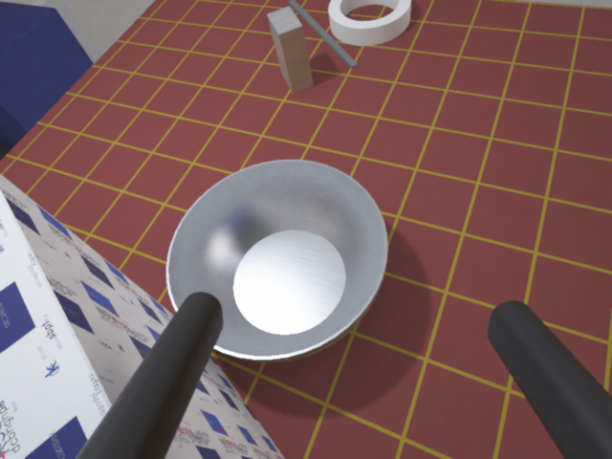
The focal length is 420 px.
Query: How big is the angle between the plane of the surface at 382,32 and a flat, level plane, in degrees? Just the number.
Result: 90
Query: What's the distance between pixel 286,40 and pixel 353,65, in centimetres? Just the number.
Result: 10
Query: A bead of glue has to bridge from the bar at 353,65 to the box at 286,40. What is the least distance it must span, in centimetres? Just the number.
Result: 5
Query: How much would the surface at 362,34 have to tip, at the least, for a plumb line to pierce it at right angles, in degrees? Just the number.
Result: 90
